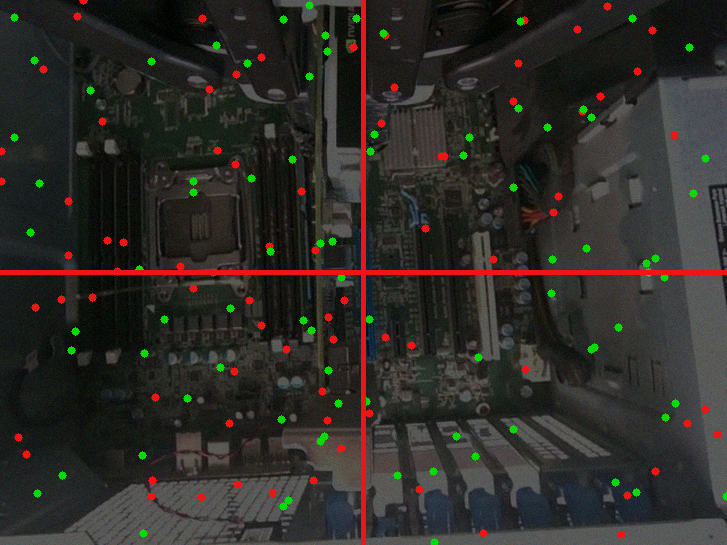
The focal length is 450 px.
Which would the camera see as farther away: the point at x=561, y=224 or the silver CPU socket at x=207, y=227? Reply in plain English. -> The silver CPU socket at x=207, y=227, by depth.
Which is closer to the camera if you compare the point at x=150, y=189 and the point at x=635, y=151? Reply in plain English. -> The point at x=635, y=151 sits closer.
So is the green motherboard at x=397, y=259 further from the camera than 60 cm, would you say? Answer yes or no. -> no
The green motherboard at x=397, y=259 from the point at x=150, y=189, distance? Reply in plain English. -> It comes to 18.6 cm.
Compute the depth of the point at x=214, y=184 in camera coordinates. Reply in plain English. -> 31.9 cm.
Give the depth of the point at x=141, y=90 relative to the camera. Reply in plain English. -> Close to 33.1 cm.
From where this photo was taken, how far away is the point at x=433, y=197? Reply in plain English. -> The depth is 31.9 cm.
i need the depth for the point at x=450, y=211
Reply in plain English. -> Looks like 31.8 cm.
